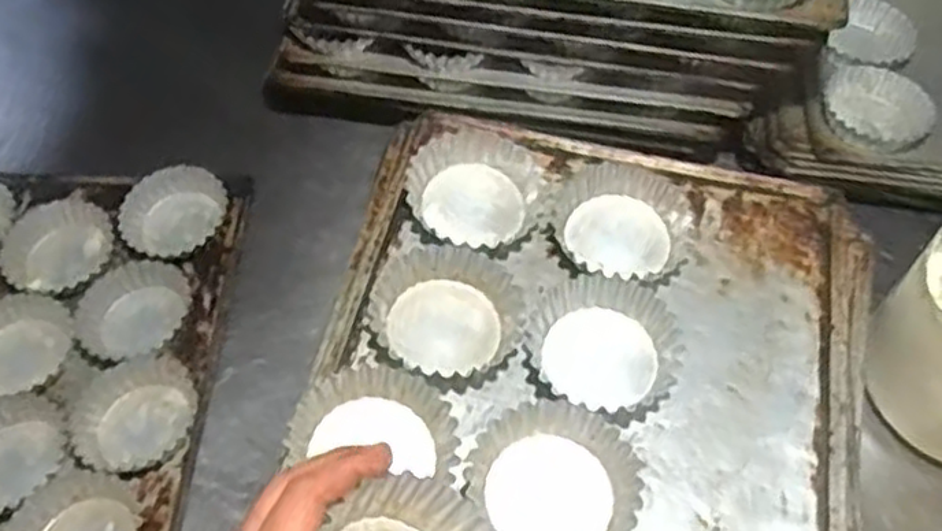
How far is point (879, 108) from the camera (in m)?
0.827
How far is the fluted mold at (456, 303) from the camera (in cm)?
59.7
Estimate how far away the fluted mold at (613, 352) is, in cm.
58.9
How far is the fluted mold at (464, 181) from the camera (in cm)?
65.5
